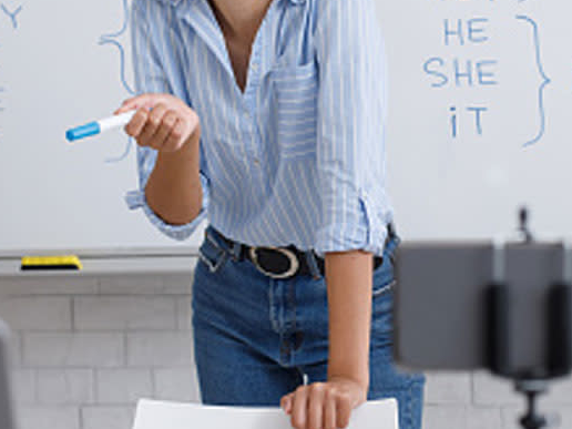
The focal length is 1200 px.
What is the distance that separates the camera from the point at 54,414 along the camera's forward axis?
2725 mm

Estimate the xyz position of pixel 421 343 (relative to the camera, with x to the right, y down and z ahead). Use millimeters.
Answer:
(64, 61, 570)

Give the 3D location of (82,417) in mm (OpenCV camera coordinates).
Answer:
(-452, 451, 2721)

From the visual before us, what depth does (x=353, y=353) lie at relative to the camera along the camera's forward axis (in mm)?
1164

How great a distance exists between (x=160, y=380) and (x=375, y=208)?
1557mm

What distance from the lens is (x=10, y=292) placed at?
271 cm

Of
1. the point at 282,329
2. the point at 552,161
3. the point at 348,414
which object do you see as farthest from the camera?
the point at 552,161

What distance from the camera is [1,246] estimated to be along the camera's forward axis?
2489 mm

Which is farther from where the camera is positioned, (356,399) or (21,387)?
(21,387)

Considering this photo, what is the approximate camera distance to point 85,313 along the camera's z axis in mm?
2703

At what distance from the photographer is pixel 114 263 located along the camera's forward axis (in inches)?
96.4

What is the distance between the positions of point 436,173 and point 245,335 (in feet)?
3.59

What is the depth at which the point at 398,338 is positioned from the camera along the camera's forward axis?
0.57m

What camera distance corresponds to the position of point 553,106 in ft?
7.70

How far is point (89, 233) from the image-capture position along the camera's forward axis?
2.46m

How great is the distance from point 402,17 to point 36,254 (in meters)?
0.89

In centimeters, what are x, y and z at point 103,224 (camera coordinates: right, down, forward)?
(-37, 2, 246)

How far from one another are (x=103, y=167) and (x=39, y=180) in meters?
0.14

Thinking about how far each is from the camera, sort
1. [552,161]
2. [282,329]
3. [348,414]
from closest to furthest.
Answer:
1. [348,414]
2. [282,329]
3. [552,161]

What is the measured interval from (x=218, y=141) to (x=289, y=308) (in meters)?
0.21

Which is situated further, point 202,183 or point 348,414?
point 202,183

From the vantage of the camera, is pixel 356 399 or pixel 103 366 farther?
pixel 103 366

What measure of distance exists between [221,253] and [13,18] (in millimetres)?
1289
